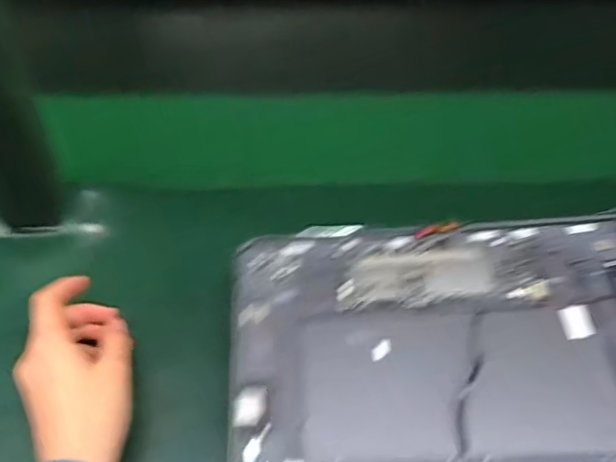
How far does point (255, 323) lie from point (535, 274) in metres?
0.18

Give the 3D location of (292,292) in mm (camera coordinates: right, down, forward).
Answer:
(-11, 41, 392)

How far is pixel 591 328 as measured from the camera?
36.5 cm

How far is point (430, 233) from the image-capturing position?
0.41 metres

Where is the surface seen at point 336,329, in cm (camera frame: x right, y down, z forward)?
(1.7, 6.2, 37.2)

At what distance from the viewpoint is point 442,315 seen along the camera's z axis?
377 millimetres

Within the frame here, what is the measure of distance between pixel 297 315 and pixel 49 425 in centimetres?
16.4

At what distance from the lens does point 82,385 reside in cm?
33.1

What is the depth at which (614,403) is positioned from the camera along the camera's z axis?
0.34 m

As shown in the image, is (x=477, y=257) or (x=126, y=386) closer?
(x=126, y=386)

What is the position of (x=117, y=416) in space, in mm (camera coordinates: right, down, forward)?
(-113, 109, 333)

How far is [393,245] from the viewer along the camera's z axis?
0.41m

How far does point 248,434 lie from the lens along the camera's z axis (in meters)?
0.33

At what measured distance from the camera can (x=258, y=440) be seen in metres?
0.33

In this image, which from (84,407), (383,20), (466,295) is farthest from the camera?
(383,20)

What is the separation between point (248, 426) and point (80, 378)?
0.10 metres

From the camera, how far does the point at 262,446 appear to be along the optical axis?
32.7cm

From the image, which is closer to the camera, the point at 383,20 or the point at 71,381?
the point at 71,381

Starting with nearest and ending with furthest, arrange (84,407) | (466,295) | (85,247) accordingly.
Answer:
1. (84,407)
2. (466,295)
3. (85,247)

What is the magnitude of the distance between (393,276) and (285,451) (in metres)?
0.13

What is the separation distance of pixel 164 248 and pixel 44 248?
0.09m

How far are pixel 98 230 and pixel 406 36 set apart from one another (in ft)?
1.52

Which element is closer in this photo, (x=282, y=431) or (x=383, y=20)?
(x=282, y=431)
